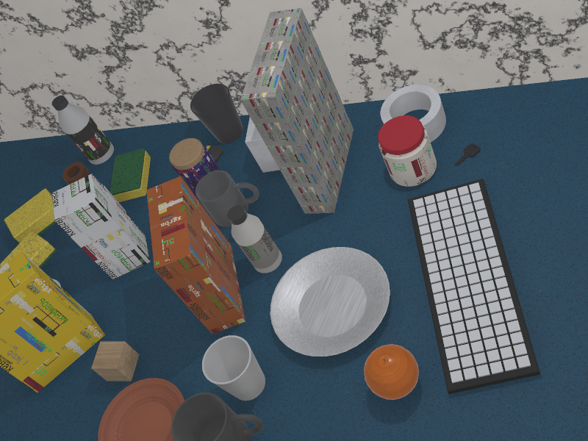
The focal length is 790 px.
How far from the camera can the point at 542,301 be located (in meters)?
1.170

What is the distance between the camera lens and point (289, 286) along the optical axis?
52.21 inches

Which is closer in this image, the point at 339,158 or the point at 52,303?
the point at 52,303

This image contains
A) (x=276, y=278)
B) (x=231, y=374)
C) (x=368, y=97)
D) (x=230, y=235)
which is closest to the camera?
(x=231, y=374)

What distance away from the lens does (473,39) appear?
5.444 feet

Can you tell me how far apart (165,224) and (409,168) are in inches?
16.38

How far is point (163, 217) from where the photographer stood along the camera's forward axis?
1.242 m

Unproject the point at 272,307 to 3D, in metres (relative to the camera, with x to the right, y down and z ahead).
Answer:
(-0.036, 0.143, 1.304)

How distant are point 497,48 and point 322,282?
0.693m

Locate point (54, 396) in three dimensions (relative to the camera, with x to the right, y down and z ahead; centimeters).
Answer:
(-41.7, 30.6, 138.2)

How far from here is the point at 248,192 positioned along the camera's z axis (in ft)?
4.944

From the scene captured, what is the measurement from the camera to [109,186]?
1.654 m

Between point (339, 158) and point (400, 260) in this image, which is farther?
point (339, 158)

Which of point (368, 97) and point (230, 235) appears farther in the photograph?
point (368, 97)

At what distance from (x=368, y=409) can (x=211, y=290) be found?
0.997ft

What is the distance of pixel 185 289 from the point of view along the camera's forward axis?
1236 millimetres

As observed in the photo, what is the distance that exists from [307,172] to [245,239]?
15.2 centimetres

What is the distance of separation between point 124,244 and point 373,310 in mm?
481

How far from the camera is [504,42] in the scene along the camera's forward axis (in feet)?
5.422

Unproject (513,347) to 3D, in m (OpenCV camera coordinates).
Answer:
(0.312, 0.180, 1.130)

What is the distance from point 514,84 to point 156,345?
3.156 ft

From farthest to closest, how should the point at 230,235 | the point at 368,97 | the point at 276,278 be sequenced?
the point at 368,97 > the point at 230,235 > the point at 276,278

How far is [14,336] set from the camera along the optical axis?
1303 millimetres
